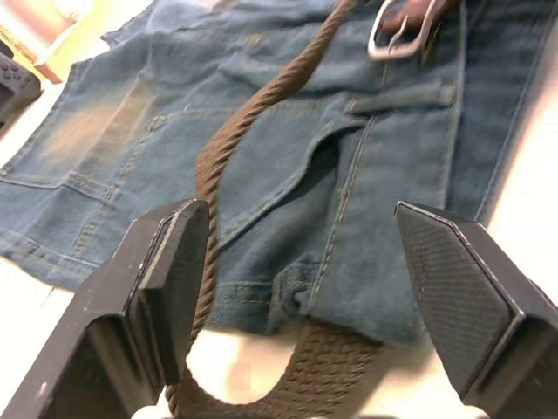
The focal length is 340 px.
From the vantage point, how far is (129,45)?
417 mm

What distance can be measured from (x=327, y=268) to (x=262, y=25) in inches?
10.37

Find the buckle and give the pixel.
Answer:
(402,34)

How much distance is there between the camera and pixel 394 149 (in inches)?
7.48

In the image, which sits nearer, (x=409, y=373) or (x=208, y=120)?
(x=409, y=373)

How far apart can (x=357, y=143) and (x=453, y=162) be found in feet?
0.179

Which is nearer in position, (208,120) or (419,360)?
(419,360)

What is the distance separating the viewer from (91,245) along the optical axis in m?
0.279

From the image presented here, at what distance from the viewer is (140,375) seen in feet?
0.218

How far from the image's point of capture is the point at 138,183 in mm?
294

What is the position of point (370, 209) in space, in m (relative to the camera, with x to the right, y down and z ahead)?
(0.049, 0.001, 0.177)

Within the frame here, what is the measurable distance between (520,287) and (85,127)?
1.403 ft

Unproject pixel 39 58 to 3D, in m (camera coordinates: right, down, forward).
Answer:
(-0.375, -0.238, 0.541)

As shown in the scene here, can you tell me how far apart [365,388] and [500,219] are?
0.092 meters

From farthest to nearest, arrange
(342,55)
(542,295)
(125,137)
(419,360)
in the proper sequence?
1. (125,137)
2. (342,55)
3. (419,360)
4. (542,295)

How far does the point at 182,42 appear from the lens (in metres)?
0.385

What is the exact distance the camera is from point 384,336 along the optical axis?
13.6 centimetres

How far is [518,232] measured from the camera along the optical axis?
5.53 inches
